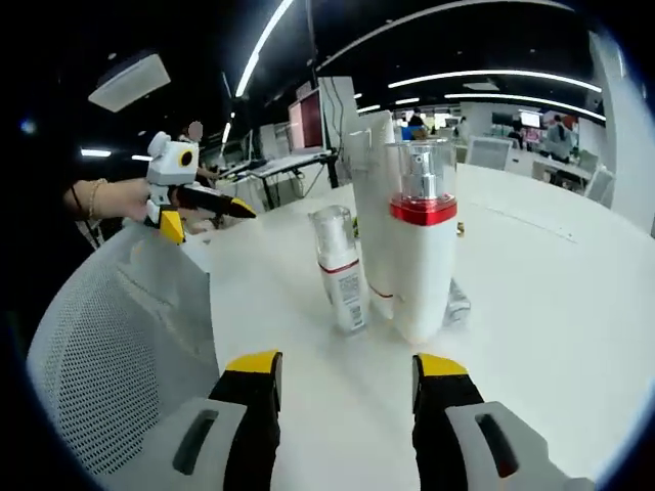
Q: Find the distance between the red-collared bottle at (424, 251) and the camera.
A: Its depth is about 5.0 in.
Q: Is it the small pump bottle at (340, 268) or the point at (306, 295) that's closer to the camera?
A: the small pump bottle at (340, 268)
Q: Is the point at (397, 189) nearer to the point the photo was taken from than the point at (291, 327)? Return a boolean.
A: true
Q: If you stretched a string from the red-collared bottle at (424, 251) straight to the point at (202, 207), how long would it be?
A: Straight line: 12.8 in.
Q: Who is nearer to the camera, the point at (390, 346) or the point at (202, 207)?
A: It's the point at (390, 346).
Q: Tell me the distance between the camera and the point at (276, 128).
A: 175.7 in from the camera.
